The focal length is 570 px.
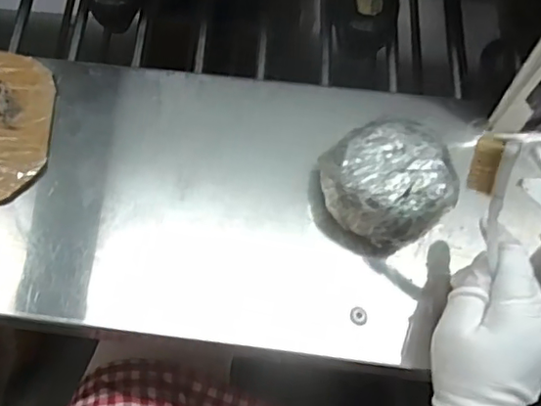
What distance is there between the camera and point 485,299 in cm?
42.3

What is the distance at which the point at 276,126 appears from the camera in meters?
0.522

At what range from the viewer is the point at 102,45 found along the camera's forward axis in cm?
77.6

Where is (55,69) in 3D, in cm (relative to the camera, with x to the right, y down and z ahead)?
(-20.2, -12.5, 50.2)

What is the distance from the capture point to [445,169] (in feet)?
1.476

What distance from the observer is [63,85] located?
50.0cm

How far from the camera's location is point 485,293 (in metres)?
0.425

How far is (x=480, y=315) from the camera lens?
1.373 ft

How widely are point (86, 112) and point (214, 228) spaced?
0.160 meters

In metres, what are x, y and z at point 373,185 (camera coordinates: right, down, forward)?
(0.072, -0.014, 0.441)

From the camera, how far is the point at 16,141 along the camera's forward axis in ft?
1.529

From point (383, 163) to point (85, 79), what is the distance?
275mm

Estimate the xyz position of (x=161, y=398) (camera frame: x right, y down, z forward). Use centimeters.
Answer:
(-10.8, 18.7, 54.3)

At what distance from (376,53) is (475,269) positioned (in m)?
0.250

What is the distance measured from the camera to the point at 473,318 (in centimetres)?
41.9
